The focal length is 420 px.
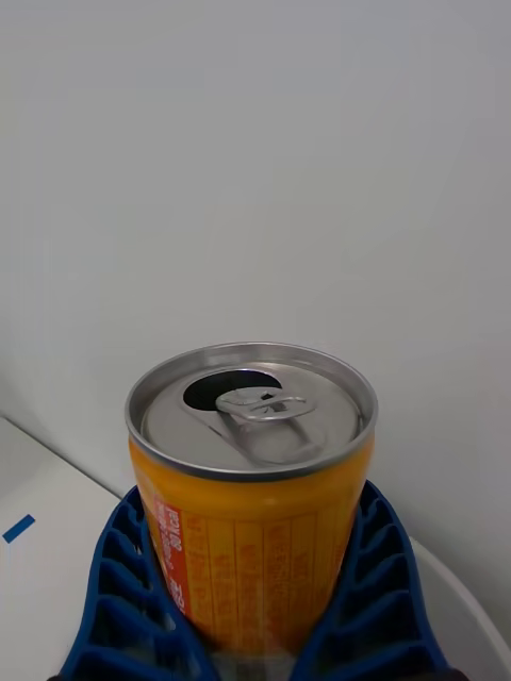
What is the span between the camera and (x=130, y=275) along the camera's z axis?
305 mm

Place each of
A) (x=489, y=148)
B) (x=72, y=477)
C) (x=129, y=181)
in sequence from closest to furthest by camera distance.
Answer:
(x=489, y=148), (x=129, y=181), (x=72, y=477)

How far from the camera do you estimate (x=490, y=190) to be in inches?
6.09

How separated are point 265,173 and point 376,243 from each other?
0.209 ft

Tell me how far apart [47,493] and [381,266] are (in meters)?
0.563

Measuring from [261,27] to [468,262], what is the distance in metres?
0.130

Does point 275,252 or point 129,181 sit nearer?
point 275,252

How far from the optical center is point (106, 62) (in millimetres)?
222

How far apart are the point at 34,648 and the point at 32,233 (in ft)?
1.317

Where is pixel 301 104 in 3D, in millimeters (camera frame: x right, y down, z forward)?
(20, -101, 177)

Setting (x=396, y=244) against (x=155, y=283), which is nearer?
(x=396, y=244)

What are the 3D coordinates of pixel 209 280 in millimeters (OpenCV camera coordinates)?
(-28, -38, 262)

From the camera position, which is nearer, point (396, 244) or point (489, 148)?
point (489, 148)

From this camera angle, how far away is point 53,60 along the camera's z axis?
0.795 ft

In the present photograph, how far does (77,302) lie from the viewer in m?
0.365

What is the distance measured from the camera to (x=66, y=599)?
17.54 inches

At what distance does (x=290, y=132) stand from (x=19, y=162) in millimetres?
236

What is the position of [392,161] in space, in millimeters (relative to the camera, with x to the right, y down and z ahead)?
(56, -73, 167)

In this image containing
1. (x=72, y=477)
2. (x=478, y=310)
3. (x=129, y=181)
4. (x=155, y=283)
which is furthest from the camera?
(x=72, y=477)

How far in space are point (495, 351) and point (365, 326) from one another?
0.196 ft

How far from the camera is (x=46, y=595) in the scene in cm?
45.2

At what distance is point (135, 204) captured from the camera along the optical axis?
0.872 ft

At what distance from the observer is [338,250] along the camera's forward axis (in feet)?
0.664
